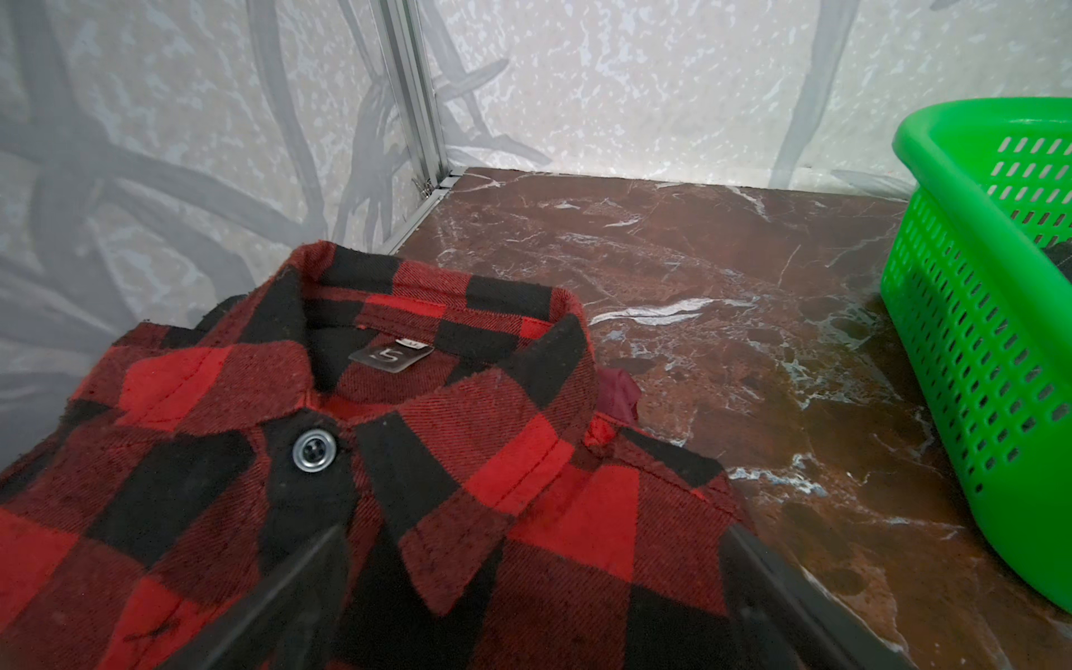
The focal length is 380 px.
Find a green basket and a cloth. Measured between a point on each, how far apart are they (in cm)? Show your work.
Green basket: at (977, 296), depth ≈ 15.7 cm
Cloth: at (534, 526), depth ≈ 11.5 cm
Difference in the image plane ≈ 19.8 cm
Depth difference = 15.7 - 11.5 = 4.2 cm
Distance = √(difference in the image plane² + depth difference²) = √(19.8² + 4.2²) = 20.2 cm
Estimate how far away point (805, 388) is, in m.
0.211
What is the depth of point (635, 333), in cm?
24.7
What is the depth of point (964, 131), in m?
0.213
